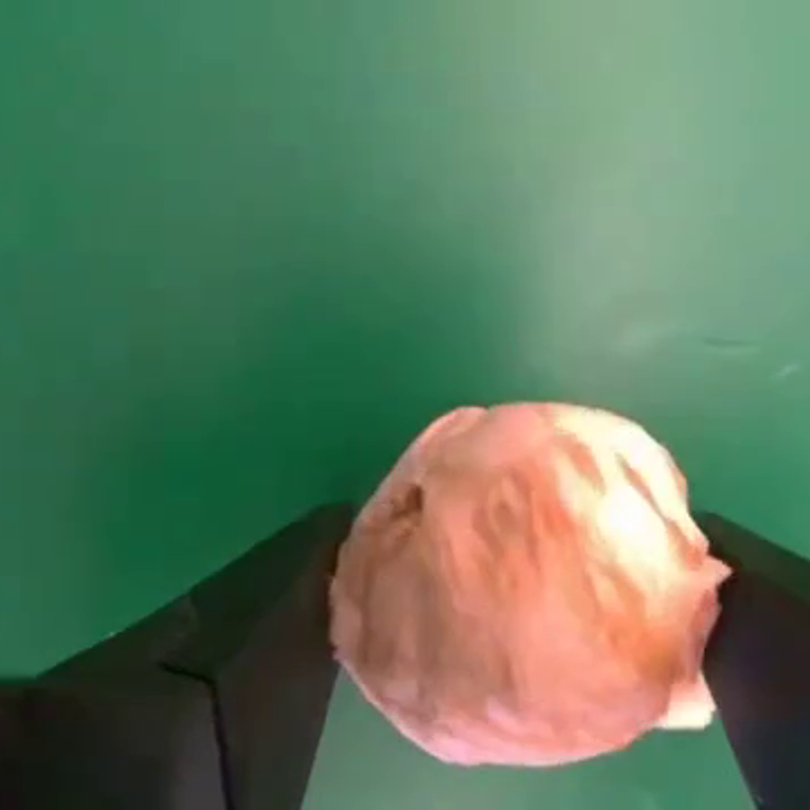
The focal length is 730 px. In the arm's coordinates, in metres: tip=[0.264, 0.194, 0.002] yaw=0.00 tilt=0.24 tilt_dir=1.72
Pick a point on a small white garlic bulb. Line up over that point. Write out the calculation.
Small white garlic bulb: pixel (529, 572)
Going straight down, the gripper lands at: (523, 532)
Gap right in the picture ≈ -0.001 m
Gap up in the picture ≈ 0.004 m
Picture right, in the arm's axes = (cos(yaw), sin(yaw)) = (cos(0.00), sin(0.00)) = (1.000, 0.000)
Picture up, in the arm's axes = (-sin(yaw), cos(yaw)) = (0.000, 1.000)
Move = gap right × picture right + gap up × picture up = -0.001 × (1.000, 0.000) + 0.004 × (0.000, 1.000) = (-0.001, 0.004) m
New position = tip + move = (0.264, 0.194) + (-0.001, 0.004) = (0.263, 0.198) m
Distance to move = √((-0.001)² + 0.004²) = 0.004 m
Lined up already (within 0.02 m)? 0.004 < 0.02, so yes
